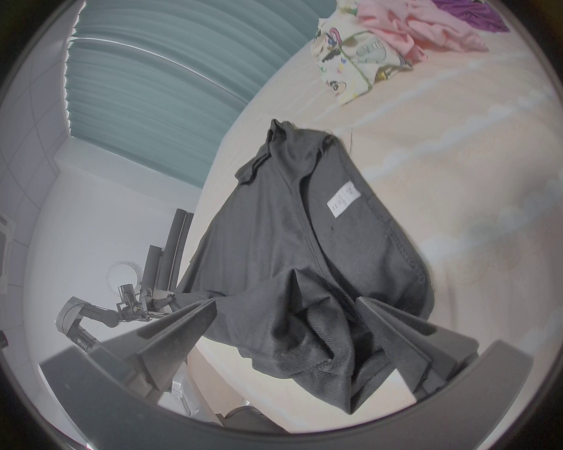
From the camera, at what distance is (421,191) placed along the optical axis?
0.084 m

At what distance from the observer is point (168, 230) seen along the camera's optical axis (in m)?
1.922

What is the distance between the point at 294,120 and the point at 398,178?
244 mm

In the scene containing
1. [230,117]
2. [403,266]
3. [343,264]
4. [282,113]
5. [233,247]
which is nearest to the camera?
[403,266]

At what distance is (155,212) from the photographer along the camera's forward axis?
1841 millimetres

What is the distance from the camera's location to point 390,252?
8.7cm

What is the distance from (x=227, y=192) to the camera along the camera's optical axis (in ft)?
1.424

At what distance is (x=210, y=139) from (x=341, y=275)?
81.61 inches

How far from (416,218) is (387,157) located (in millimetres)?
60

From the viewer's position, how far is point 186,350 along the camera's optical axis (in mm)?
56

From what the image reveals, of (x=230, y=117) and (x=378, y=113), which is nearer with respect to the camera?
(x=378, y=113)

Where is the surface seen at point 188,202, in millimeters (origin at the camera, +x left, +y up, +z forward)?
(1428, 352, 2140)

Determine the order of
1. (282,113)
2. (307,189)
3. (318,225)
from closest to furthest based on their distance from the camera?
(318,225), (307,189), (282,113)

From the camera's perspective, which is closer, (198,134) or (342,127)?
(342,127)

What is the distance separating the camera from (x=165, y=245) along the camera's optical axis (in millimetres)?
1856

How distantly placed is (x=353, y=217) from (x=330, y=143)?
0.094 m

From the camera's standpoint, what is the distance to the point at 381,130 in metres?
0.121

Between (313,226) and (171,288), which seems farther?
(171,288)

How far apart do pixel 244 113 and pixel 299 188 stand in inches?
40.35

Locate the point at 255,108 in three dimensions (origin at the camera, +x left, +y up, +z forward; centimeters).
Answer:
(12.6, 56.6, 63.3)

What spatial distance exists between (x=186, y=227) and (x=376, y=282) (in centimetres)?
242.9

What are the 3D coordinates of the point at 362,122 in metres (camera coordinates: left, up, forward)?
(-0.092, 0.116, 0.141)

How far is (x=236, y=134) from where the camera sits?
27.90 inches
